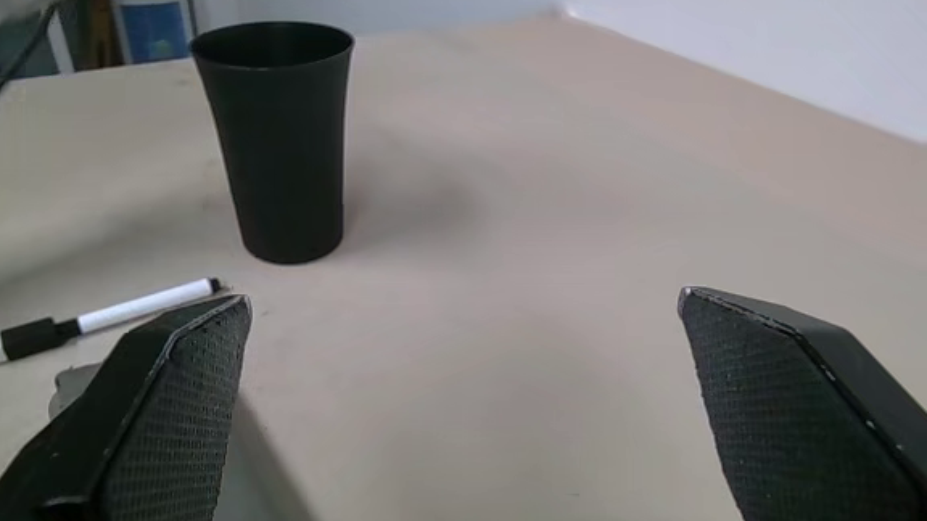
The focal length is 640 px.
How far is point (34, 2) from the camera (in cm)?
28.0
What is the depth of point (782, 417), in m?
0.07
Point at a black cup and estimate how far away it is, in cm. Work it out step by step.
Position in the image: (285, 192)
Endpoints: (271, 23), (271, 261)
Span in pixels = 261 - 23 = 238 px
Actual span ≈ 13.1 cm
Distance from the camera = focal length * actual span / span in pixels = 640 * 13.1 / 238 = 35.2 cm
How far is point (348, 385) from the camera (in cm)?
28.2
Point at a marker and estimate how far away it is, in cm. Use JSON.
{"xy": [42, 336], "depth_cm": 29.4}
